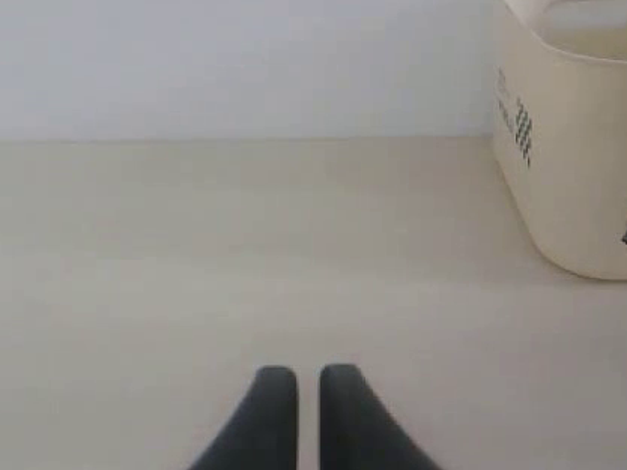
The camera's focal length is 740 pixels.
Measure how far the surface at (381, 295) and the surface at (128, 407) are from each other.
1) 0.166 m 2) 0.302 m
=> 1
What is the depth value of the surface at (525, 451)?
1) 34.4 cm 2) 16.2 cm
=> 1
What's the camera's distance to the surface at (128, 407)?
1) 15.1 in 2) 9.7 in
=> 1
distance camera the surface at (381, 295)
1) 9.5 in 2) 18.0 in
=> 2
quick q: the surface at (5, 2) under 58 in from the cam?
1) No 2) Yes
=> 2
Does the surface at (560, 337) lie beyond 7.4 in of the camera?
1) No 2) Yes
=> 2
